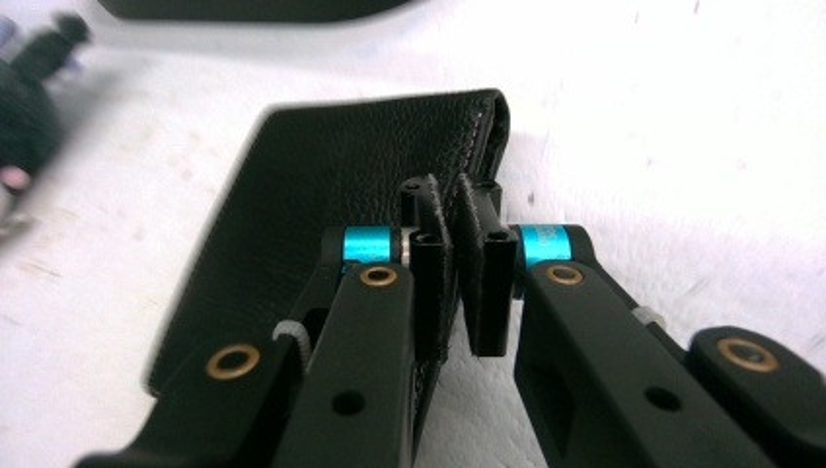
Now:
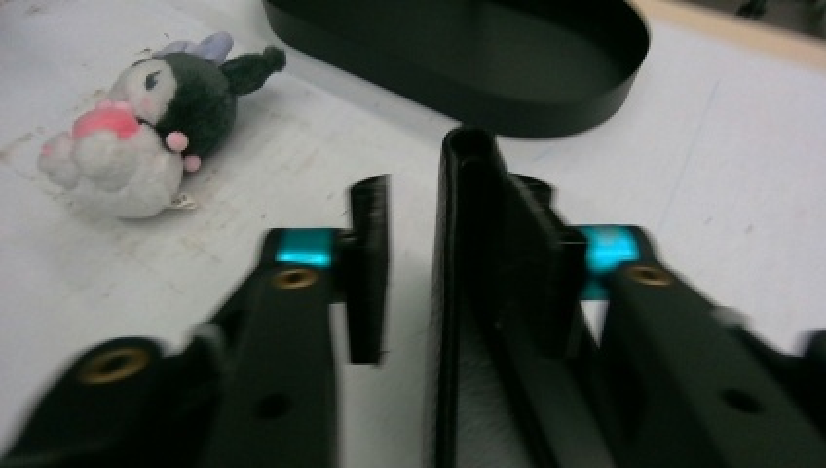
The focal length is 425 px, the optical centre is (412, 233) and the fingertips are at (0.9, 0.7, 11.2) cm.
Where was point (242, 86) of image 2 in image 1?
[37, 71]
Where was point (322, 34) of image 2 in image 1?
out of view
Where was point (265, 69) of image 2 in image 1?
[63, 44]
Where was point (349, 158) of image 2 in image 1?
[191, 114]
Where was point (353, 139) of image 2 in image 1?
[194, 91]
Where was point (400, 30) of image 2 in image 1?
out of view
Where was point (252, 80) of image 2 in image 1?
[47, 61]
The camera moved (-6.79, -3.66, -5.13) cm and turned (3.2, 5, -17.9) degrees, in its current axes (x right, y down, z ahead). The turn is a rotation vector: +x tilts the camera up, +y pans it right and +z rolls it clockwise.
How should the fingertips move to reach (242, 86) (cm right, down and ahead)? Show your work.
Match in image 1: (37, 71)
Lens distortion: small
Without the rotation = (37, 71) rotated by (-3.2, -5, 17.9) degrees = (49, -32)
Parallax in x = 49 - 242 = -193 px
Pixels from centre = 49 - 412 = -363 px
Depth = (focal length · move right - pixels from centre · move ahead) / parallax = (425 · (-6.79) - (-363) · (-5.13)) / (-193) = (-2885.75 - 1862.19) / (-193) = -4747.94 / (-193) = 24.6 cm
Right of the camera = (x - centre x) · depth / focal length = (242 - 412) · 24.6 / 425 = -9.8 cm
Down from the camera = (y - centre y) · depth / focal length = (86 - 233) · 24.6 / 425 = -8.5 cm
From the fingertips = (right, down, depth) - fingertips = (-9.8, -8.5, 24.6) - (0.9, 0.7, 11.2) = (-10.7, -9.2, 13.4) cm
Would closing now pinch that exact spot? no
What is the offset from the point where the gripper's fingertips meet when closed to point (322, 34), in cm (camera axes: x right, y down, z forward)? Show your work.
Match in image 1: out of view, so can't triangulate
Estimated depth ≈ 28.4 cm
Right of the camera = (x - centre x) · depth / focal length = (322 - 412) · 28.4 / 425 = -6.0 cm
Down from the camera = (y - centre y) · depth / focal length = (34 - 233) · 28.4 / 425 = -13.3 cm
From the fingertips = (right, down, depth) - fingertips = (-6.0, -13.3, 28.4) - (0.9, 0.7, 11.2) = (-6.9, -14.0, 17.2) cm
Would closing now pinch that exact spot? no
